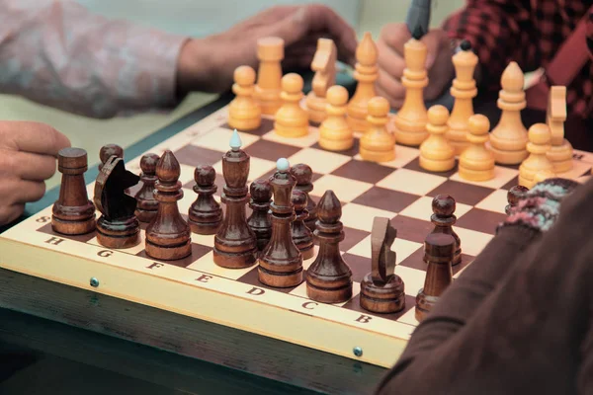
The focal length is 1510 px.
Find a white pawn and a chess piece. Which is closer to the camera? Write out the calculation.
White pawn: at (477, 151), depth: about 124.9 cm
Chess piece: at (234, 215), depth: about 106.9 cm
Comparison: 106.9 < 124.9
Closer: chess piece
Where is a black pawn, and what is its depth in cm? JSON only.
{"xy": [260, 211], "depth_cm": 109.8}
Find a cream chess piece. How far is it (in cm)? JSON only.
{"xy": [462, 97], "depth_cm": 131.3}
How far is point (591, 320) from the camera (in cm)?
73.1
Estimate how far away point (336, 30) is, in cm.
153.6
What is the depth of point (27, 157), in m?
1.17
